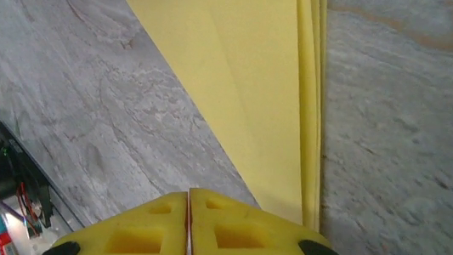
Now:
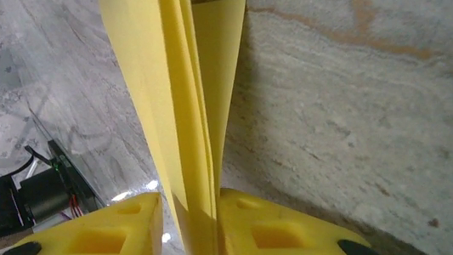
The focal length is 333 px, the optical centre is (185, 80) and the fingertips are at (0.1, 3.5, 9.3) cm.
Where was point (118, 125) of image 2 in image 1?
[110, 110]
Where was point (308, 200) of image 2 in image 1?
[350, 192]
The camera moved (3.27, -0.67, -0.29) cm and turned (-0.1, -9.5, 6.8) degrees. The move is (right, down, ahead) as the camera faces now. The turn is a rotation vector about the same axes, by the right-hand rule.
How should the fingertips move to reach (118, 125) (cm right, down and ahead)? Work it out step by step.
Match in image 1: (110, 110)
Lens distortion: small
Without the rotation = (110, 110) rotated by (0.1, 9.5, -6.8) degrees = (170, 114)
Shift in x = 170 − 118 = 52 px
Pixels from centre = 170 − 185 = -15 px
Depth = (focal length × move right − pixels from centre × move ahead) ÷ shift = (333 × 3.27 − (-15) × (-0.29)) ÷ 52 = (1088.91 − 4.35) ÷ 52 = 1084.56 ÷ 52 = 20.9 cm
Right of the camera = (x − centre x) × depth ÷ focal length = (118 − 185) × 20.9 ÷ 333 = -4.2 cm
Down from the camera = (y − centre y) × depth ÷ focal length = (125 − 80) × 20.9 ÷ 333 = 2.8 cm
Offset = (right, down, depth) − fingertips = (-4.2, 2.8, 20.9) − (0.1, 3.5, 9.3) = (-4.3, -0.7, 11.6) cm
Between the fingers? no
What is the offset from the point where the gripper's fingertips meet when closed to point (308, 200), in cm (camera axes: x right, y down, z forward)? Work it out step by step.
Match in image 1: (350, 192)
Lens distortion: small
Without the rotation = (350, 192) rotated by (0.1, 9.5, -6.8) degrees = (440, 178)
Shift in x = 440 − 308 = 132 px
Pixels from centre = 440 − 185 = 255 px
Depth = (focal length × move right − pixels from centre × move ahead) ÷ shift = (333 × 3.27 − 255 × (-0.29)) ÷ 132 = (1088.91 − (-73.95)) ÷ 132 = 1162.86 ÷ 132 = 8.8 cm
Right of the camera = (x − centre x) × depth ÷ focal length = (308 − 185) × 8.8 ÷ 333 = 3.3 cm
Down from the camera = (y − centre y) × depth ÷ focal length = (200 − 80) × 8.8 ÷ 333 = 3.2 cm
Offset = (right, down, depth) − fingertips = (3.3, 3.2, 8.8) − (0.1, 3.5, 9.3) = (3.2, -0.3, -0.5) cm
Between the fingers? maybe
